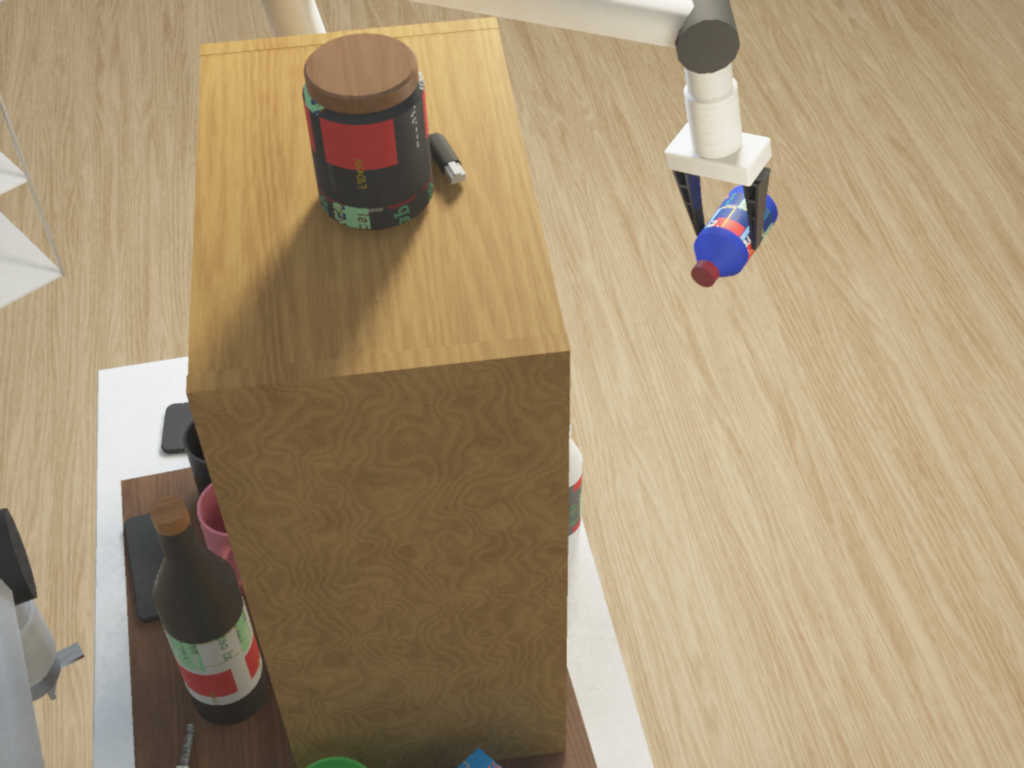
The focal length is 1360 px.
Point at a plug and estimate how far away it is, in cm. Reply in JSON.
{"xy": [446, 158], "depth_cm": 103.2}
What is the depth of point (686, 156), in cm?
147.9
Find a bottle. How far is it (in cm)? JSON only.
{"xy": [727, 239], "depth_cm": 153.8}
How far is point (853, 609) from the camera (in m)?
2.172
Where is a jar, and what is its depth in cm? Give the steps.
Position in the image: (368, 130)
Endpoints: (354, 34), (385, 228)
Size in the image = √((385 - 354)² + (228 - 34)²) = 196 px
True size ≈ 13.8 cm
Depth = focal length · true size / size in the image = 1360 · 13.8 / 196 = 95.8 cm
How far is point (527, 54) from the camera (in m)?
3.240
